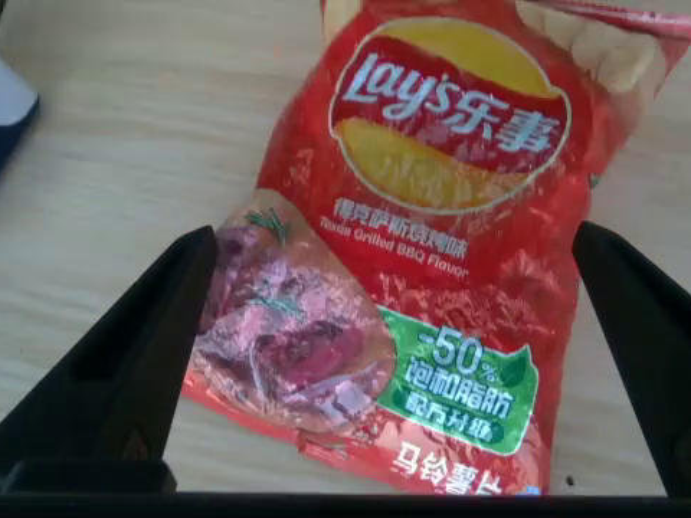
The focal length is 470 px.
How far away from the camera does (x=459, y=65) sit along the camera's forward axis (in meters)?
0.17

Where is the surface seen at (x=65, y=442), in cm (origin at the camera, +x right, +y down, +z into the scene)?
(-3.9, 2.6, 6.6)

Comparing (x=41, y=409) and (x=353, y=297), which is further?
(x=353, y=297)

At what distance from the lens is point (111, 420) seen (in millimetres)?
71

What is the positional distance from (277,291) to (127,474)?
103 millimetres

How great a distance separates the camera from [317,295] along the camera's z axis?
0.16 m

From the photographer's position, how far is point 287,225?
0.555 feet

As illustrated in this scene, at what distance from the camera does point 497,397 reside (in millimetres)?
151

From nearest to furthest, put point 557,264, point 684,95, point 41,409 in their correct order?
point 41,409 < point 557,264 < point 684,95

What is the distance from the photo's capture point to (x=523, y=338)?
15.2 cm

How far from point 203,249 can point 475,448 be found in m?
0.11

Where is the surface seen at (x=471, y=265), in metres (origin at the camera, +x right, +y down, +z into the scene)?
(0.042, 0.002, 0.156)

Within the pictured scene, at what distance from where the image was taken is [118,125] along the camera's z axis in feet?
0.91

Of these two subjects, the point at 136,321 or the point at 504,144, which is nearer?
the point at 136,321

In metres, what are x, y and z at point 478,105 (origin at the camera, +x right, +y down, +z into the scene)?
(0.047, -0.054, 0.164)

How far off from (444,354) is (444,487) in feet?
0.14

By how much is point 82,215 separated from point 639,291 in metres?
0.26

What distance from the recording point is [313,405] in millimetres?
161

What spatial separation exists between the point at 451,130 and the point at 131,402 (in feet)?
0.43

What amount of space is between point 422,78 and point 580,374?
0.14 metres

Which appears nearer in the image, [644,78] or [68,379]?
[68,379]

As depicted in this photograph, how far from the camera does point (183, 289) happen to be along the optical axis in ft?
0.33

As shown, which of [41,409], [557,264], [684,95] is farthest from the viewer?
[684,95]
